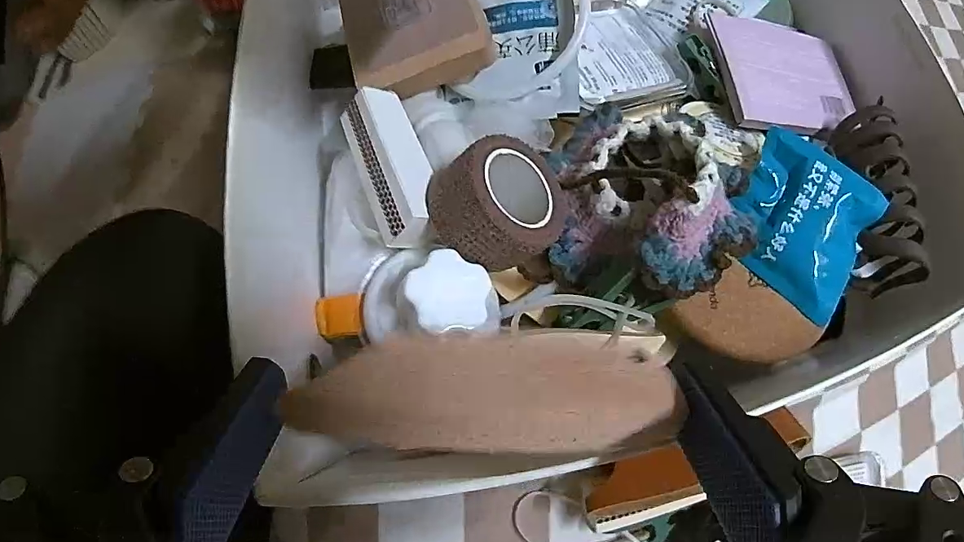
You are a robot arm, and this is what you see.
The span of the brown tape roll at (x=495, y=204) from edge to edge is 1.8 in.
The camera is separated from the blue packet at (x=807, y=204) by 6.8 in.
